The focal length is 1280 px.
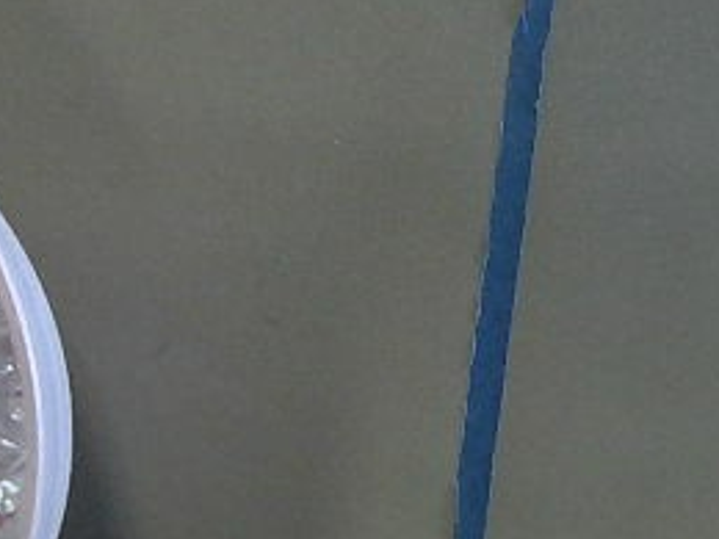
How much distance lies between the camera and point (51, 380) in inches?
12.16

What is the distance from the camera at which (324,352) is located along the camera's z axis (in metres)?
0.37

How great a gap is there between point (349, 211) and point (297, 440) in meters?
0.07

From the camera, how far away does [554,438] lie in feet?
1.17

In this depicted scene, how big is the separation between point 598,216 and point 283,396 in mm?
103

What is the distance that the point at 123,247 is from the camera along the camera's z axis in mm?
376

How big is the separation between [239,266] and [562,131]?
0.10m

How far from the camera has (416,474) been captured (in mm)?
362

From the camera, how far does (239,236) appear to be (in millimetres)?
372

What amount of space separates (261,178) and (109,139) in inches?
1.75

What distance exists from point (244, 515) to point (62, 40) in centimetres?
14.4

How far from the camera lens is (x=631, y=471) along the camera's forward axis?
0.35 metres

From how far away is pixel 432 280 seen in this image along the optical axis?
36.4 centimetres

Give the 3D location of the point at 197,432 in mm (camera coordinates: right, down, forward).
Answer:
(-46, 47, 371)

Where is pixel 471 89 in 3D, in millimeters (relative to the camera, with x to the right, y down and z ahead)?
(32, -51, 366)

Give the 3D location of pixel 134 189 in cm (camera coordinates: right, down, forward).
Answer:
(-6.3, -2.2, 37.7)

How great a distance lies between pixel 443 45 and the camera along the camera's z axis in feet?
1.21

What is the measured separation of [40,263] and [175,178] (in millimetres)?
46
